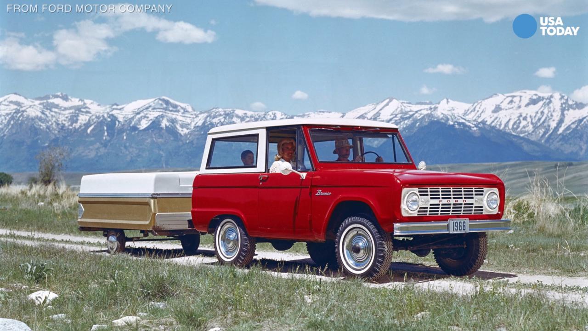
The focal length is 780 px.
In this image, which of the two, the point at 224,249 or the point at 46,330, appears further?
the point at 224,249

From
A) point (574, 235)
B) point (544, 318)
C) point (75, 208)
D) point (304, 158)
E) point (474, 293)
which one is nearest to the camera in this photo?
point (544, 318)

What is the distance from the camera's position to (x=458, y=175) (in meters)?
10.2

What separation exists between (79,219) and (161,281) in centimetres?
706

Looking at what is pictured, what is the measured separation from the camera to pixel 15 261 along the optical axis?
11984 mm

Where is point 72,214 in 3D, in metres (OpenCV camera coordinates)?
(-7.22, 1.61, 25.58)

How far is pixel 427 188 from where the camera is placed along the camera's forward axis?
32.0 feet

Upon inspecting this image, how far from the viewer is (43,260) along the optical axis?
1201 cm

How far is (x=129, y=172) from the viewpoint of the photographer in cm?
1511

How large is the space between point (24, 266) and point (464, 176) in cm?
611

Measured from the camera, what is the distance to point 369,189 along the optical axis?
9.80 meters

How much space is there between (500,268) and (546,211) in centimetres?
746

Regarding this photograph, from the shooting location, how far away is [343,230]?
1013 centimetres

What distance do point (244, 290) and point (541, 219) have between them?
11.2 metres

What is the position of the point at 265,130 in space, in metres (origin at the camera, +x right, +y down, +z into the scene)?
(-0.42, -0.53, 11.72)

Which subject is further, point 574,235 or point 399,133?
point 574,235

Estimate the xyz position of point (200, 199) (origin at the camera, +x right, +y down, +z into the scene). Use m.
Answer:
(-1.50, 0.55, 12.61)

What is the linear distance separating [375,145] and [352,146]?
0.37 meters

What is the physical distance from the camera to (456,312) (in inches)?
285

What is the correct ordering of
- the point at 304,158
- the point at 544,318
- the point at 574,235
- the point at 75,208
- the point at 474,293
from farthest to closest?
the point at 75,208 → the point at 574,235 → the point at 304,158 → the point at 474,293 → the point at 544,318

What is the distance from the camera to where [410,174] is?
987cm

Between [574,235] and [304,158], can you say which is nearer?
[304,158]

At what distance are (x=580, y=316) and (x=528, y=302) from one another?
803 mm
